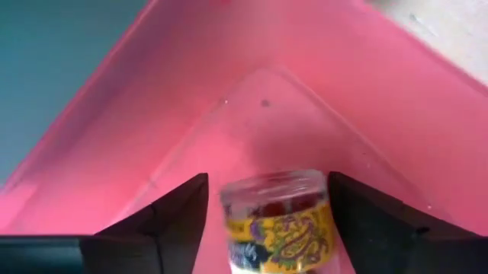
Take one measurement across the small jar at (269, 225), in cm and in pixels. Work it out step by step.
Physical size ~ 3.8 cm
Edges: (227, 232), (332, 216)
Size in the image = sqrt((332 - 227)**2 + (232 - 216)**2) = 106 px
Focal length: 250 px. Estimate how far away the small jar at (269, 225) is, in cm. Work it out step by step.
Depth = focal length * physical size / size in the image = 250 * 3.8 / 106 = 9.0 cm
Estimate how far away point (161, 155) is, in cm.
12.1
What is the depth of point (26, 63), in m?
0.133
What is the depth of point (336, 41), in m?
0.105
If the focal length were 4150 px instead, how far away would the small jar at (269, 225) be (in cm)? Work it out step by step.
Depth = focal length * physical size / size in the image = 4150 * 3.8 / 106 = 148.8 cm
